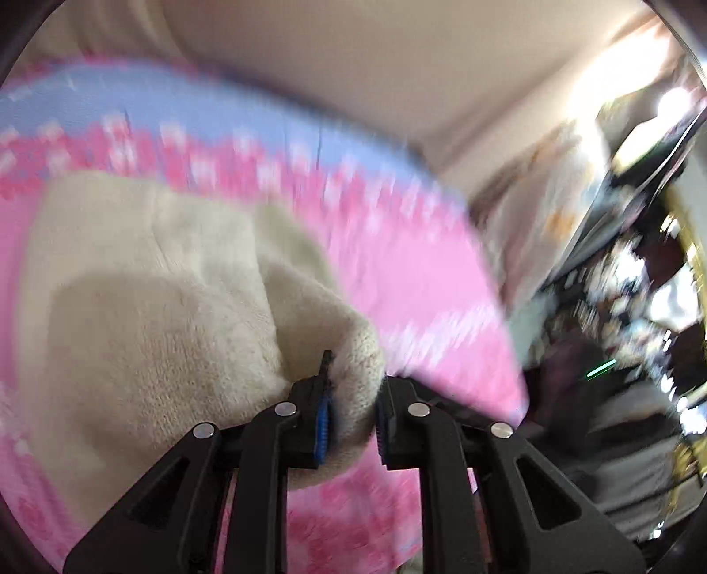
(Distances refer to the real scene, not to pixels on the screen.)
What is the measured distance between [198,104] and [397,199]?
379 millimetres

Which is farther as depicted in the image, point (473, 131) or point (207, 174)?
point (473, 131)

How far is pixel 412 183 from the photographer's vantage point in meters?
0.55

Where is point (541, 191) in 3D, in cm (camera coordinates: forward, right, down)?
(56.8, 50.9, -26.0)

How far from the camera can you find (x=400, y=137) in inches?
20.30

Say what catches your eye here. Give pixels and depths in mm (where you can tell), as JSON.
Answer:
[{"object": "beige cloth", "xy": [354, 58], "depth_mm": 309}, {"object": "pink rose-patterned bedspread", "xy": [416, 283], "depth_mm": 415}, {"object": "cream knitted sweater", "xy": [146, 318]}, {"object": "blue band", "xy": [146, 102]}]

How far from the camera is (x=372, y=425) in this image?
0.08 meters

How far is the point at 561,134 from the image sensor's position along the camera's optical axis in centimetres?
49.8

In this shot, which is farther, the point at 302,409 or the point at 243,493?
the point at 302,409

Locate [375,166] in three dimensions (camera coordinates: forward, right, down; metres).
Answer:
(0.478, 0.045, -0.231)

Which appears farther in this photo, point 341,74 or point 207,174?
point 341,74

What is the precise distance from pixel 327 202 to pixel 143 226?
0.835ft

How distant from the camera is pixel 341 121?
465 millimetres

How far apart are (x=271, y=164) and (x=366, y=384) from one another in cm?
32.7

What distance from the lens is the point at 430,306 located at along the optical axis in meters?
0.42

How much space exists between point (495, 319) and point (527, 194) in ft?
1.17

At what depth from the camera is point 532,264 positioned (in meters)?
0.63

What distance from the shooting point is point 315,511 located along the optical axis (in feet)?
0.59
